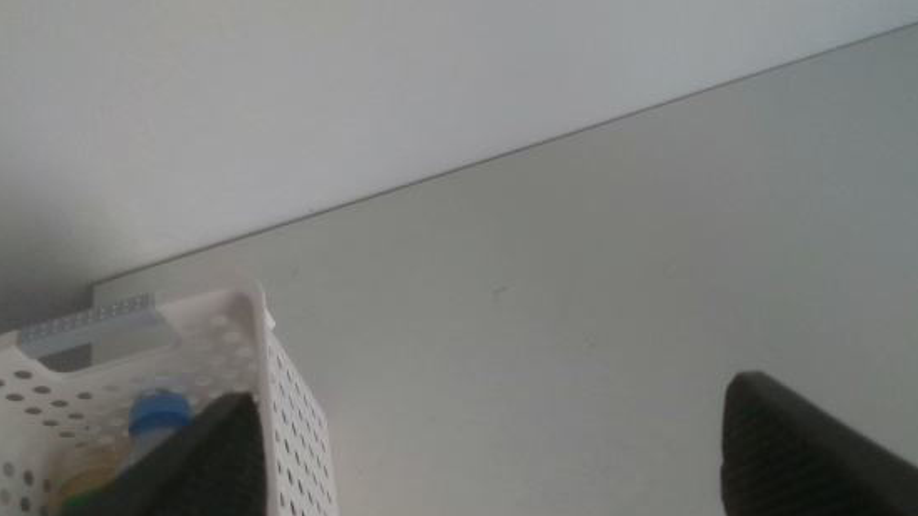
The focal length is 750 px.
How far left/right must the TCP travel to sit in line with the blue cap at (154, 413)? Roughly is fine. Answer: left by 18cm
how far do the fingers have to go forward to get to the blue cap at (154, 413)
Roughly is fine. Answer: 26cm
